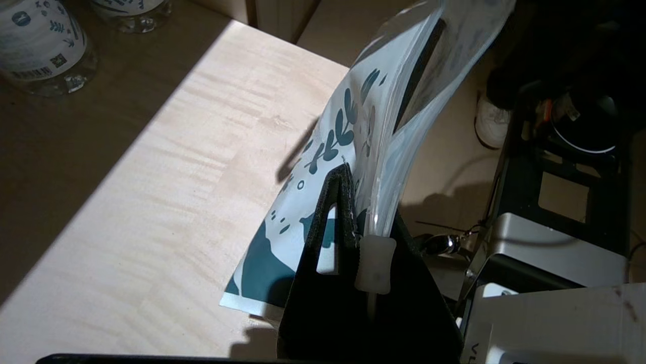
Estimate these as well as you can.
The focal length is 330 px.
how far away is point (273,175) from the camera in this shot
(Unit: cm) Say it as you would aloud. Answer: Twenty-seven centimetres
Distance of point (252,267) from the lens, in cm? Say it as you would aloud. Answer: Fourteen centimetres
How far away does point (54,312) sit from the point where this was shot, in cm? Say it as you would aloud. Answer: Twenty-one centimetres
how far is it point (127,55) to point (273,175)
(Unit: cm) Say it as you would aloud. Answer: Eighteen centimetres
What is the true 3D distance from point (252,267) to point (54,312), in cm? Say it as you would aloud. Answer: Seventeen centimetres
Using depth, how far is point (601,186) from point (363,28), in cm? Say it as you would aloud. Answer: One hundred seventeen centimetres
How far away from the viewer does point (601,186) sit, in cm? Say it as you would aloud. Answer: Forty-one centimetres
